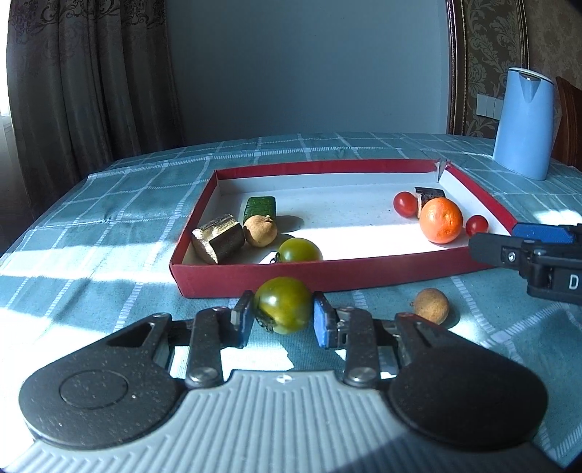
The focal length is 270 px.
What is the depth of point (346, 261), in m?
0.174
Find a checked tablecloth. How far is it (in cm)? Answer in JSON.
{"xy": [109, 218], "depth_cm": 32.0}
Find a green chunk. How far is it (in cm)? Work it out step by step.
Position in the image: (259, 207)
Edge pixels: (244, 210), (275, 209)
Apparent span = sqrt((275 - 244)^2 + (210 - 209)^2) = 31 px
Physical span: about 3.0 cm
Depth = focal length * physical span / apparent span = 270 * 3.0 / 31 = 26.1 cm
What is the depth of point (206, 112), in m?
1.174
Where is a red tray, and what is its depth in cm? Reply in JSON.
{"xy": [327, 271], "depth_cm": 17.8}
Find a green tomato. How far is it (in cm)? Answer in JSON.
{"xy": [283, 305], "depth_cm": 13.5}
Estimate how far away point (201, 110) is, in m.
1.171
